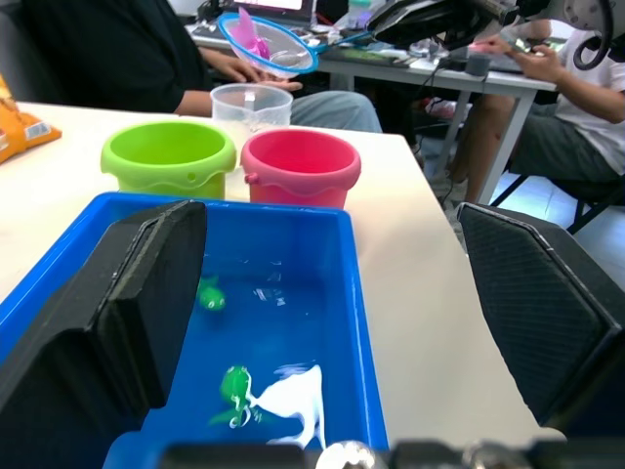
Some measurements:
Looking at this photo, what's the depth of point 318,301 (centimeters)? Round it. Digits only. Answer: 31
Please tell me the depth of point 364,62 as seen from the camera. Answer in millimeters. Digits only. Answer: 1107
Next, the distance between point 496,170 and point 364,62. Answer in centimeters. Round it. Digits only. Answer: 59
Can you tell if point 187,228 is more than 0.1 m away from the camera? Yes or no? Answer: no
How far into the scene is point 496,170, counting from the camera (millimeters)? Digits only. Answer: 1293
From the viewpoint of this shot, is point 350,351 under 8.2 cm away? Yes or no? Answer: no
